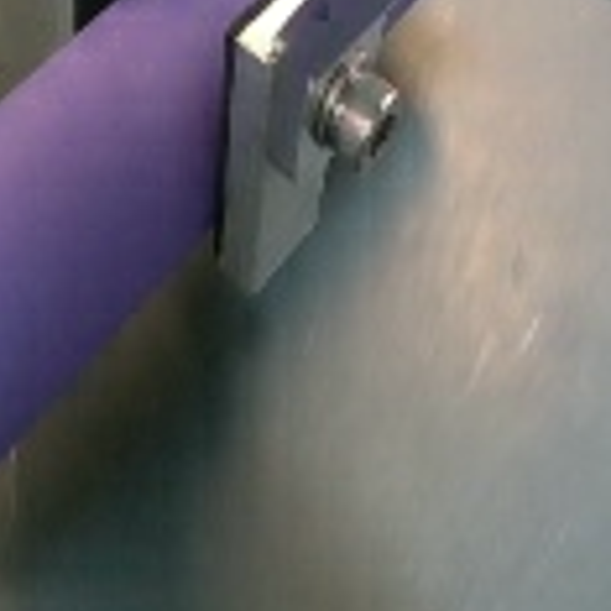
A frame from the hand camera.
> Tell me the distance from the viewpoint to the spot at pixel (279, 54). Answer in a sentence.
The picture puts the spot at pixel (279, 54) at a depth of 4.6 in.
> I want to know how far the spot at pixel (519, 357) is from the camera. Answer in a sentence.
The camera depth at the spot at pixel (519, 357) is 6.8 in.
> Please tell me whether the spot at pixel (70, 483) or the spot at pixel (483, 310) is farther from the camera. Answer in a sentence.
Of the spot at pixel (70, 483) and the spot at pixel (483, 310), the camera is farther from the spot at pixel (483, 310).
